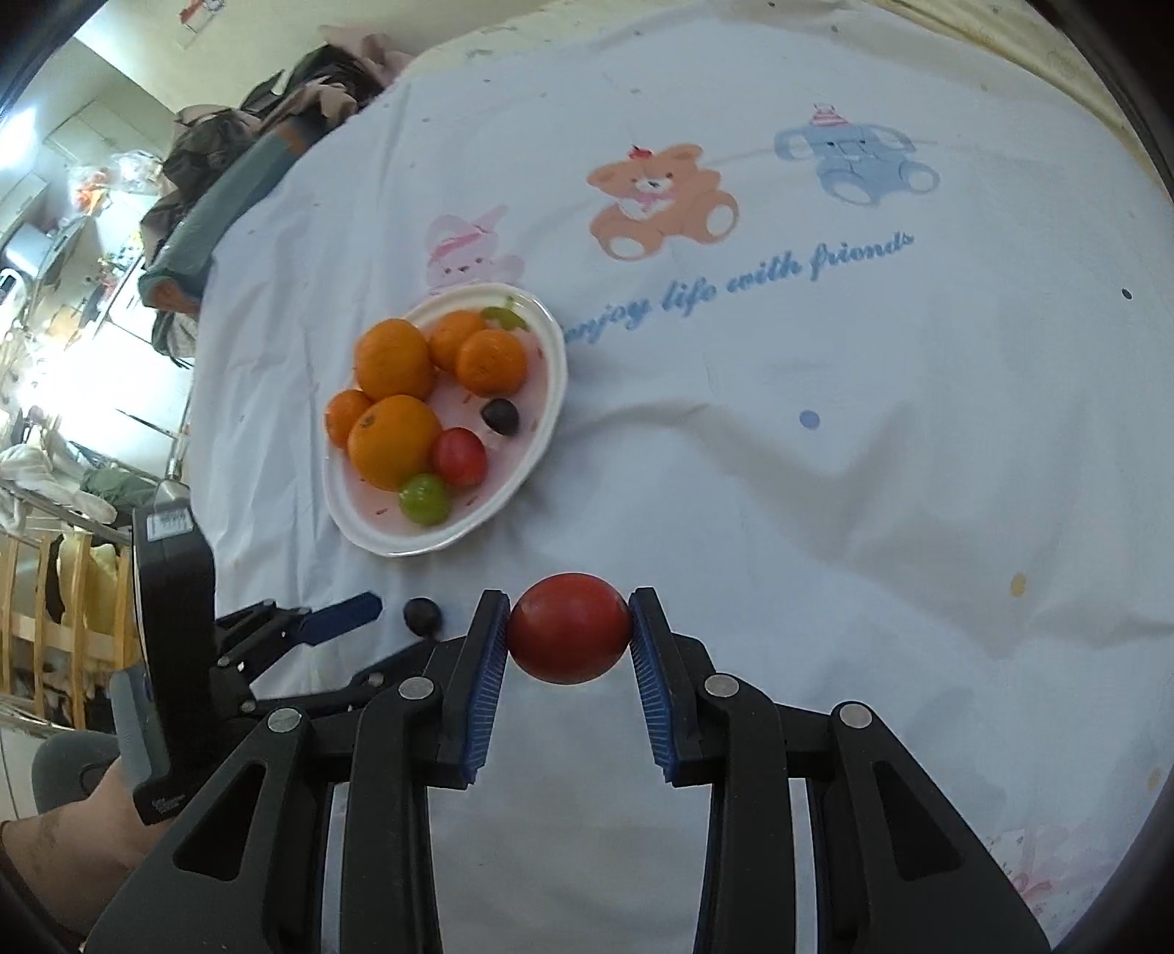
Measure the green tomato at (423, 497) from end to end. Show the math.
True size ~ 3.1 cm
Endpoints: (416, 475), (432, 525)
Apparent size = sqrt((432 - 416)**2 + (525 - 475)**2) = 52 px
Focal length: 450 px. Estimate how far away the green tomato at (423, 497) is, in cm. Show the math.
Distance = focal length * true size / apparent size = 450 * 3.1 / 52 = 26.8 cm
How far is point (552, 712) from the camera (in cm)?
19.9
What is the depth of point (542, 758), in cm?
19.2
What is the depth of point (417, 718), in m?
0.069
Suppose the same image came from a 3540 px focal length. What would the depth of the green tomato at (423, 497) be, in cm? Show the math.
Distance = focal length * true size / apparent size = 3540 * 3.1 / 52 = 211.0 cm
